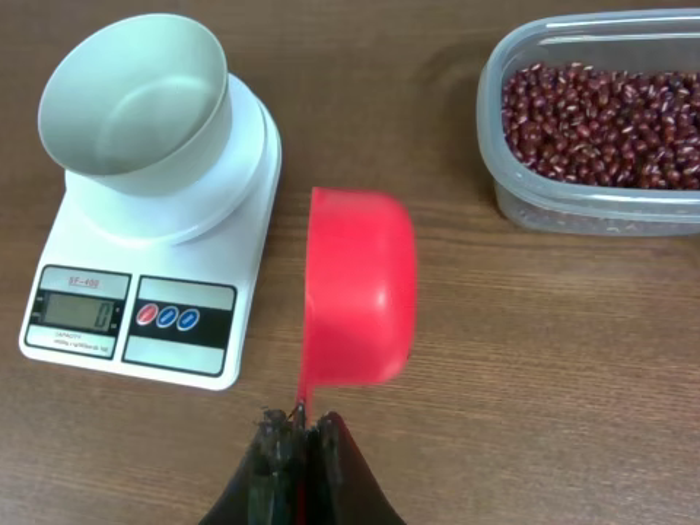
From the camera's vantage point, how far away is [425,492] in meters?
0.258

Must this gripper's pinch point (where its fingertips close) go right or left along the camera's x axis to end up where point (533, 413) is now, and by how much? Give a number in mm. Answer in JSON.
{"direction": "right", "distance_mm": 108}

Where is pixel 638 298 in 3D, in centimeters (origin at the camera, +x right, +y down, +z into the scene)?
(16.5, 2.1, 28.6)

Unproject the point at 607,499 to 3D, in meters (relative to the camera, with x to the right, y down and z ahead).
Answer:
(0.130, 0.121, 0.250)

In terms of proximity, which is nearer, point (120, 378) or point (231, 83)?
point (120, 378)

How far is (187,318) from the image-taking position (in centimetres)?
28.5

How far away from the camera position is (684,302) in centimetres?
28.3

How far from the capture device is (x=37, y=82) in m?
0.401

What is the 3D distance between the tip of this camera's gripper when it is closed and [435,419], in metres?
0.192

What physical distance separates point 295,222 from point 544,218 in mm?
155

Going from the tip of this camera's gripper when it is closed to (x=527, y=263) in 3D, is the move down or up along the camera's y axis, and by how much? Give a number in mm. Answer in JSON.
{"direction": "up", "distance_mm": 34}

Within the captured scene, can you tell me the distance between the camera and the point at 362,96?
1.173ft

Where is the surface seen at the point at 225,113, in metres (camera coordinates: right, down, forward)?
(-0.074, -0.089, 0.276)

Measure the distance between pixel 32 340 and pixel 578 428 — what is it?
33.3 cm

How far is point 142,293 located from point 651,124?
1.023ft

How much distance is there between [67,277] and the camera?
30.0 centimetres

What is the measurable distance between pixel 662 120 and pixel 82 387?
380mm

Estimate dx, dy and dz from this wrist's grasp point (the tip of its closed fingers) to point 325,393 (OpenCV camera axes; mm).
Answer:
(-7, 43, 187)

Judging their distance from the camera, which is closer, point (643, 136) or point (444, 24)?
point (643, 136)

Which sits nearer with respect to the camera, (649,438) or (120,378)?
(649,438)

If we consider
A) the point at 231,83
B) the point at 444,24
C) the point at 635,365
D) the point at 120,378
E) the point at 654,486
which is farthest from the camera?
the point at 444,24

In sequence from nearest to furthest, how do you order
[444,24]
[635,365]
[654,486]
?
1. [654,486]
2. [635,365]
3. [444,24]

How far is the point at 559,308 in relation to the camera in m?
0.287

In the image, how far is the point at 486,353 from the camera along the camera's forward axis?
28.1 cm

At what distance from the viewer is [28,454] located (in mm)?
282

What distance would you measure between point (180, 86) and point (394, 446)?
0.896ft

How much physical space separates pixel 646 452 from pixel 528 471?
60 millimetres
